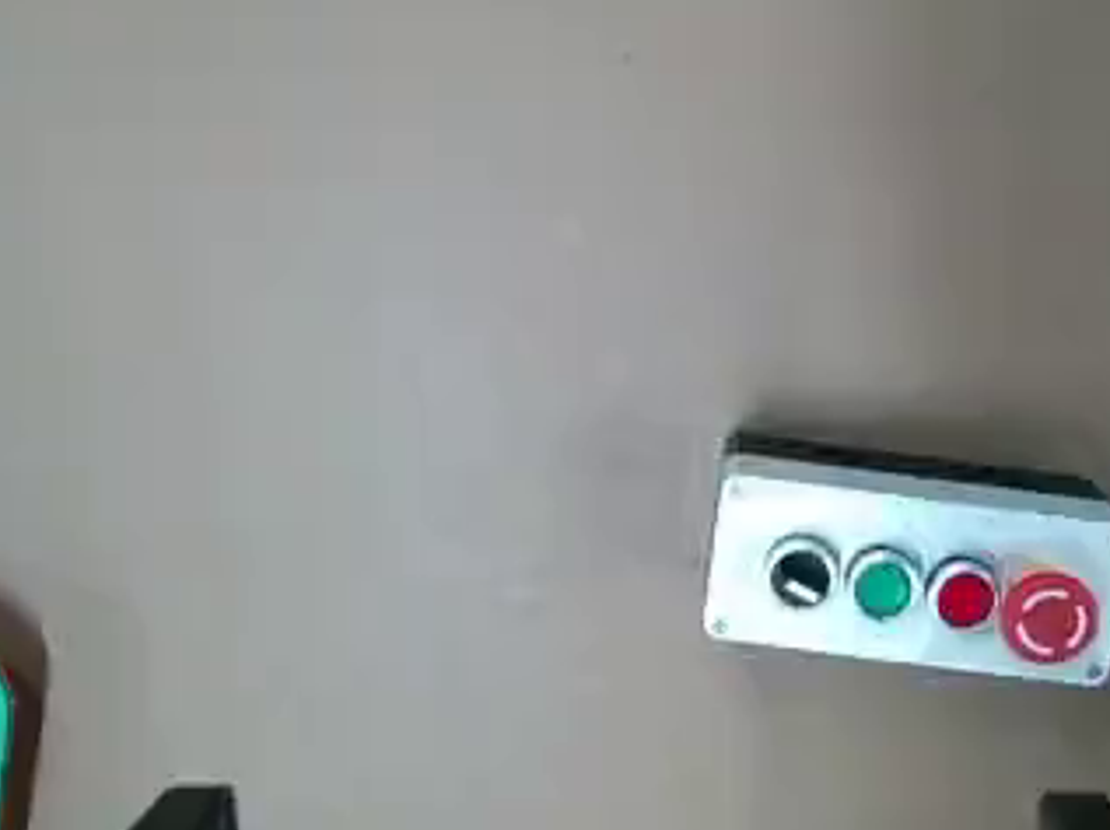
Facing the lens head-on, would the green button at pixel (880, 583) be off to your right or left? left
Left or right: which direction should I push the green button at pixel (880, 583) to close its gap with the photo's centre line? left
